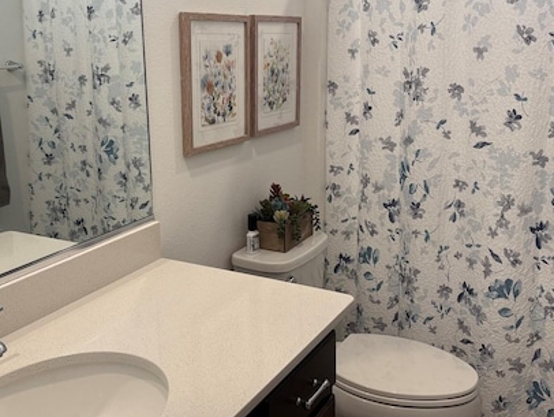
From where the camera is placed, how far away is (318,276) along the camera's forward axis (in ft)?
7.72

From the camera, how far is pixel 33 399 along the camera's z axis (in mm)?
1202

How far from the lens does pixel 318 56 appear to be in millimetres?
2381

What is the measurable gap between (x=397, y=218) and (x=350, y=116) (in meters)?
0.41

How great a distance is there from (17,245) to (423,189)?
56.2 inches

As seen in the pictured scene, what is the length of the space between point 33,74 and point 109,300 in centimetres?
53

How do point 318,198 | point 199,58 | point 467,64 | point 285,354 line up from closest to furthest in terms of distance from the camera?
point 285,354 → point 199,58 → point 467,64 → point 318,198

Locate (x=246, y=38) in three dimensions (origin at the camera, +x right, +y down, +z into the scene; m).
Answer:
(-0.10, -0.53, 2.00)

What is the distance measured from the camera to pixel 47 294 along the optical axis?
54.7 inches

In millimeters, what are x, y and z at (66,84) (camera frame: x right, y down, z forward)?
(-469, -276, 1416)

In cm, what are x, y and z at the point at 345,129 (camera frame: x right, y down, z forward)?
(25, -29, 238)

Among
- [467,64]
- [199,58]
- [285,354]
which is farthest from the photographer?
[467,64]

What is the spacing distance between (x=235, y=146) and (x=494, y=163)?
0.85m

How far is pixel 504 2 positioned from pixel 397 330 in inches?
48.1

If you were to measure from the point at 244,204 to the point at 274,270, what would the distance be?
253 millimetres

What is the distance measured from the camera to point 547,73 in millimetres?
2012

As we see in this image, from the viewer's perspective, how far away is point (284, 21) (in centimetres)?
219

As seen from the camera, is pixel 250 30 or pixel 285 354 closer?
pixel 285 354

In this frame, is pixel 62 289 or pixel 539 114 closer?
pixel 62 289

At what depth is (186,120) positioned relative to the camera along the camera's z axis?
5.84ft

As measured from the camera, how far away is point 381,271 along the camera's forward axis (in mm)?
2442

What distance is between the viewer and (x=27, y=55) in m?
1.31

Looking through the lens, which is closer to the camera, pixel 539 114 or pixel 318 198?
pixel 539 114
